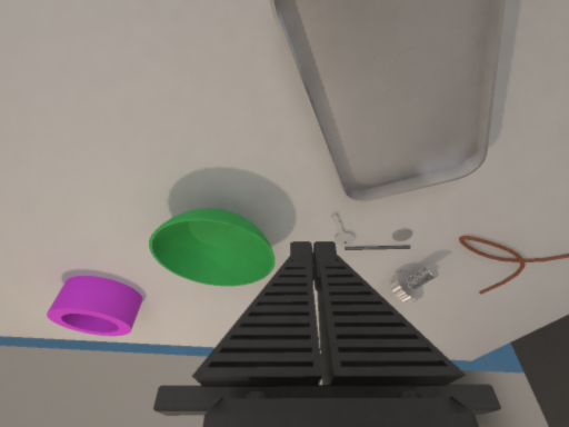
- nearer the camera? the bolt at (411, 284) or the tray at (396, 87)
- the tray
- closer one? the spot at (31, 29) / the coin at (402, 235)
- the spot at (31, 29)
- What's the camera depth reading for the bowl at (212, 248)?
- 0.328 meters
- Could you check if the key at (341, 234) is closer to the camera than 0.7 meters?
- yes
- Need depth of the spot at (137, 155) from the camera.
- 0.237 meters
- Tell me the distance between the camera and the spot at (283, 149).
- 0.227 meters
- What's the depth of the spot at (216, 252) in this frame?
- 0.331 meters
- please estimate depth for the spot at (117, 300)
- 0.403 meters
